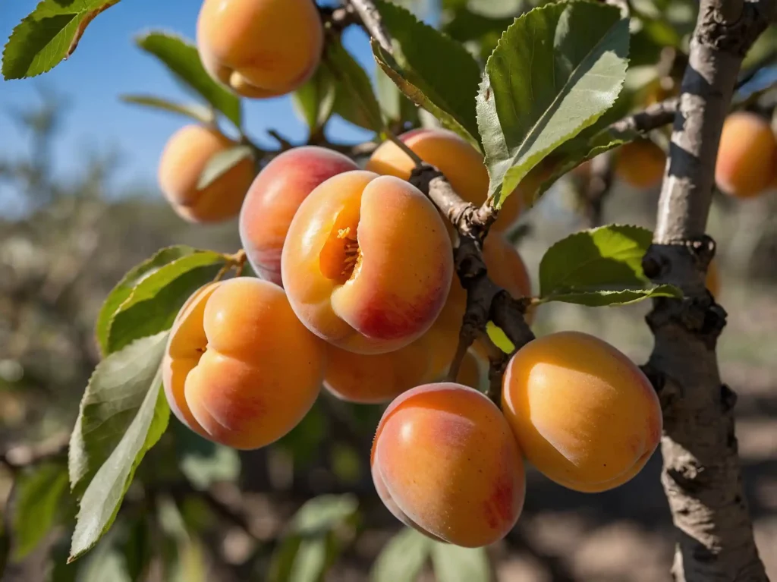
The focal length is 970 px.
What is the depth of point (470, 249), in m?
0.268
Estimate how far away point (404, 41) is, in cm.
31.2
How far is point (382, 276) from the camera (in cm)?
25.3
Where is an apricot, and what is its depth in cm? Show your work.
Pixel: (367, 262)
Edges: (355, 170), (380, 352)
Size in pixels = sqrt((380 - 355)^2 + (352 - 170)^2) = 184 px
Actual size: about 4.9 cm
Depth = focal length * actual size / size in pixels = 970 * 4.9 / 184 = 25.8 cm
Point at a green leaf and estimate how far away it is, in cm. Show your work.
Pixel: (120, 471)
Edges: (70, 559), (160, 334)
Size in pixels = sqrt((160 - 70)^2 + (559 - 334)^2) = 242 px
Actual size: about 7.1 cm
Depth = focal length * actual size / size in pixels = 970 * 7.1 / 242 = 28.5 cm
